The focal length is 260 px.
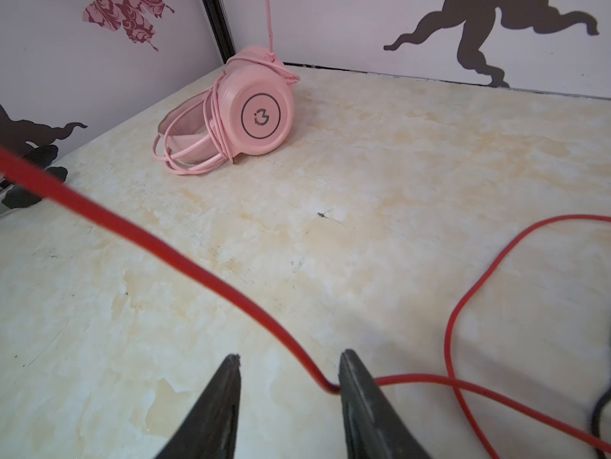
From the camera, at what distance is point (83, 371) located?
8.04 inches

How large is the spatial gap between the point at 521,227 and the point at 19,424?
41.6 cm

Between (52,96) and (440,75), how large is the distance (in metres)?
0.735

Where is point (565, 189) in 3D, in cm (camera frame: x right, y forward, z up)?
(22.3, 23.6, 3.3)

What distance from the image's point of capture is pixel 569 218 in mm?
218

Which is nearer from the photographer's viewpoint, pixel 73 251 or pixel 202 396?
pixel 202 396

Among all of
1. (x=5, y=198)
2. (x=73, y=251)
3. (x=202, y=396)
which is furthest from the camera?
(x=5, y=198)

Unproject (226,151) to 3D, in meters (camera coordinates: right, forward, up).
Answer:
(-0.101, 0.315, 0.093)

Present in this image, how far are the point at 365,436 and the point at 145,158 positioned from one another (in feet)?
1.529

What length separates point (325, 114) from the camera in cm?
38.8

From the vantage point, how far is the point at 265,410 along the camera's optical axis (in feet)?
0.557

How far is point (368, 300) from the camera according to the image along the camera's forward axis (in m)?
0.203

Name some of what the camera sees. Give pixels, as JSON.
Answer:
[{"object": "red cable", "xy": [170, 258]}]

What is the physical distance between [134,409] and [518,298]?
0.278 m

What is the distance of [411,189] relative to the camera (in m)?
0.265

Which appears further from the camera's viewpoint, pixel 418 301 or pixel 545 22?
pixel 545 22

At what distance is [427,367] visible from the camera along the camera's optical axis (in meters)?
0.171

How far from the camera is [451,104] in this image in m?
0.346
